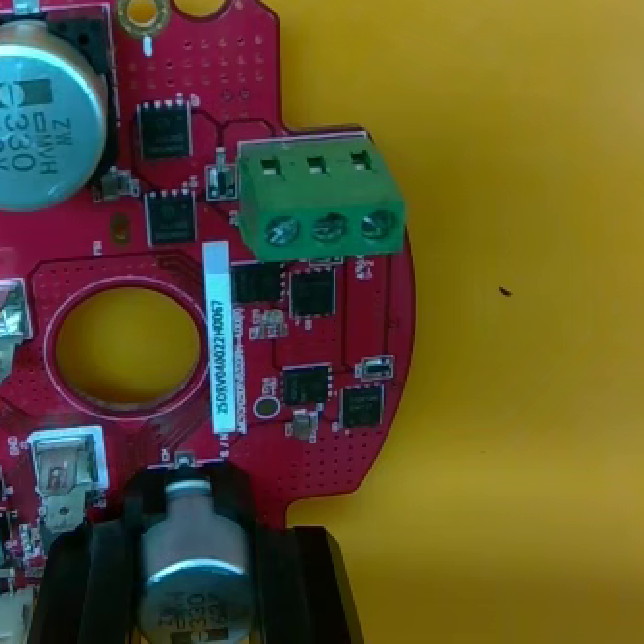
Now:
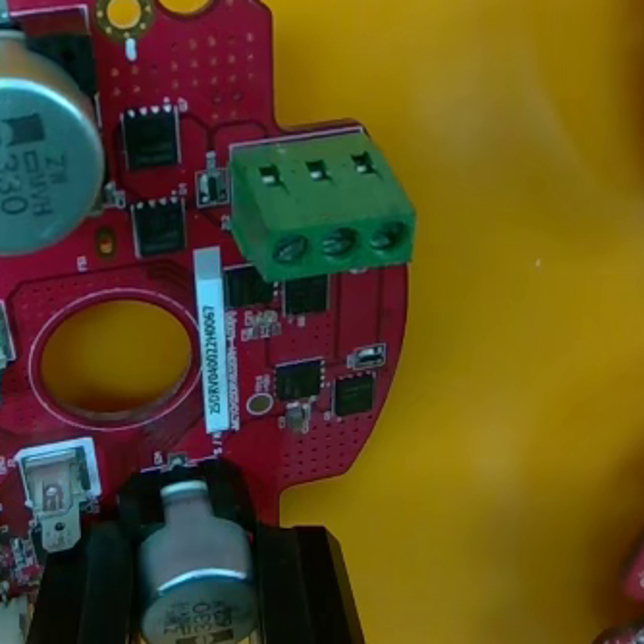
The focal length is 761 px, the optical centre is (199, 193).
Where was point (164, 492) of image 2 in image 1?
moved
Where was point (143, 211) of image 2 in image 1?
moved
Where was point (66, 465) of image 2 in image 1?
moved
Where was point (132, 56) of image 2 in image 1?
moved
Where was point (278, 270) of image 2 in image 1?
moved
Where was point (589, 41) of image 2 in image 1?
out of view
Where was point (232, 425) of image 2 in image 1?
moved
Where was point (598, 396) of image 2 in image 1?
out of view
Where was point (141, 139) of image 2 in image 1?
moved
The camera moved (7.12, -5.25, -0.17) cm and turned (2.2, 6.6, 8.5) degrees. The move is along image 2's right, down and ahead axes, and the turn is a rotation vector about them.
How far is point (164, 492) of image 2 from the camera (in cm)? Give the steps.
Match in image 1: it moved, so can't triangulate
Depth by eye ≈ 9.4 cm
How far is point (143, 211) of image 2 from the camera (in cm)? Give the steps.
Match in image 1: it moved, so can't triangulate
Depth by eye ≈ 8.2 cm
